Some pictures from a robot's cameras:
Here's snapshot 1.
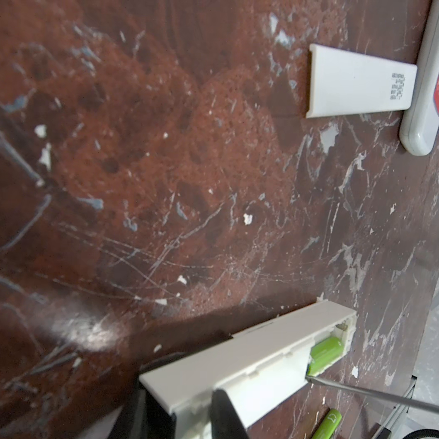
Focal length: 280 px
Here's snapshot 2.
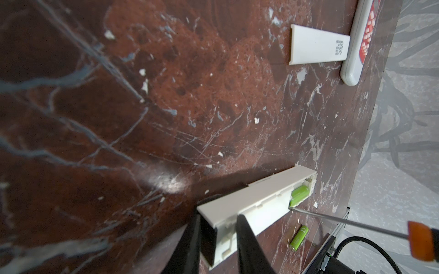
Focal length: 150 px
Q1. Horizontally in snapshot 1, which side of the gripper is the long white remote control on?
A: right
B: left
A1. A

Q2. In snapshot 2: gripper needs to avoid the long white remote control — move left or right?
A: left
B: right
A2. A

